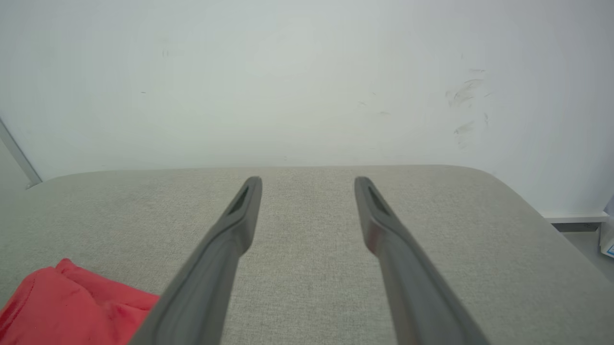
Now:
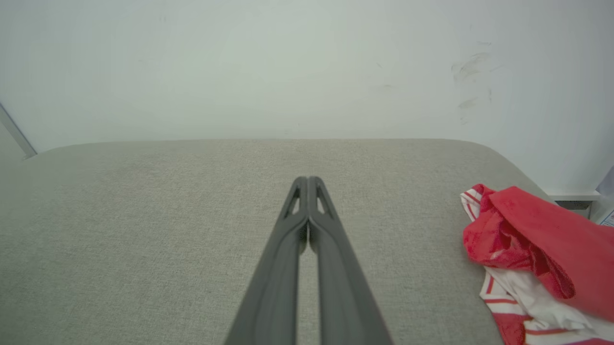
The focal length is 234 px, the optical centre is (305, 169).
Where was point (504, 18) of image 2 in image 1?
[495, 46]
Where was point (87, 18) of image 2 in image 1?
[94, 54]
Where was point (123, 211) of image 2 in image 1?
[117, 245]
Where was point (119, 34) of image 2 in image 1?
[124, 68]
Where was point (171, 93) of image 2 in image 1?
[172, 122]
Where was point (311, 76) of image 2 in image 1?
[307, 105]
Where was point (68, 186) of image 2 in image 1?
[66, 218]
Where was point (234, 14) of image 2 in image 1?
[233, 49]
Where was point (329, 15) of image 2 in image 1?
[323, 48]
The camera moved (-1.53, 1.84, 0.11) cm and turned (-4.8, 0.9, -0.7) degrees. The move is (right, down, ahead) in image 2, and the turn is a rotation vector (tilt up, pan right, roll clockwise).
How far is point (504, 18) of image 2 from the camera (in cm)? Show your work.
Match in image 1: (495, 46)
Lens distortion: too large to triangulate
Depth ≈ 48.6 cm
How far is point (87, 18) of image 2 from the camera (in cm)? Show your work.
Match in image 1: (94, 54)
Lens distortion: too large to triangulate
Depth ≈ 56.8 cm
